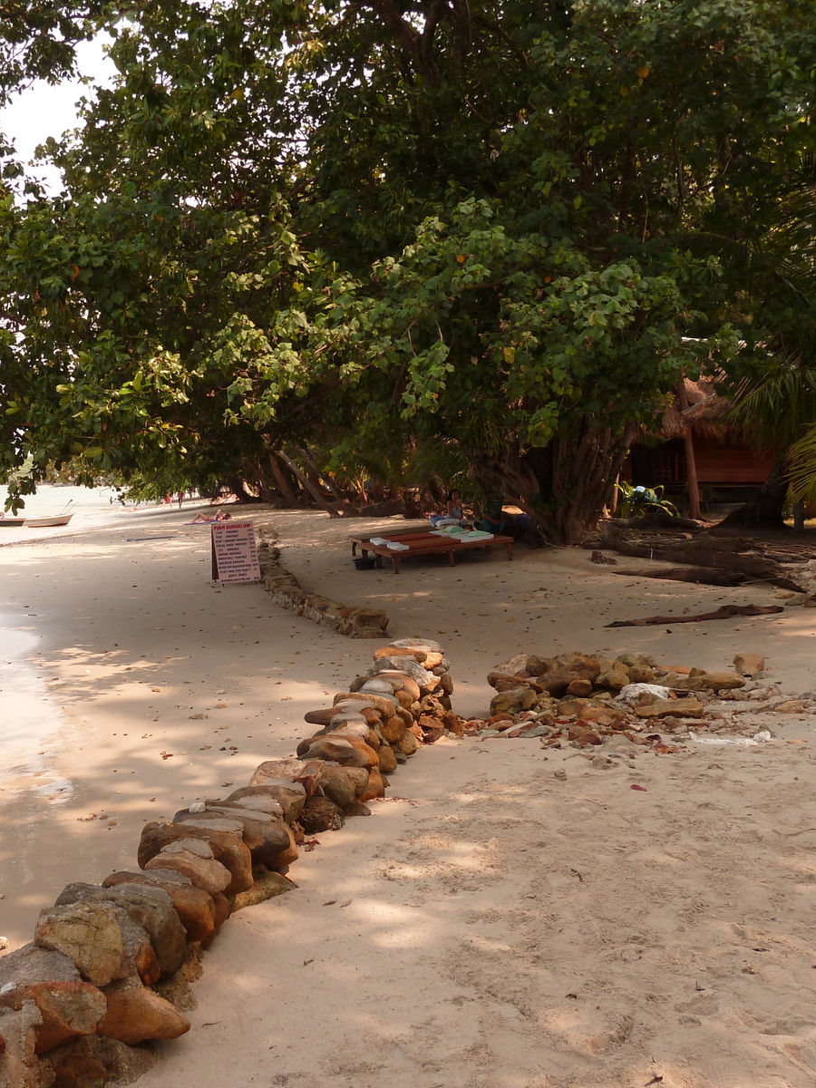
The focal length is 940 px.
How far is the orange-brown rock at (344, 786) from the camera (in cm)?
455.5
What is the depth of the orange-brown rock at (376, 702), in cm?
546.1
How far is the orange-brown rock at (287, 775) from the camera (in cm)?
455.1
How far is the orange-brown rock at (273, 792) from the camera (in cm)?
428.1
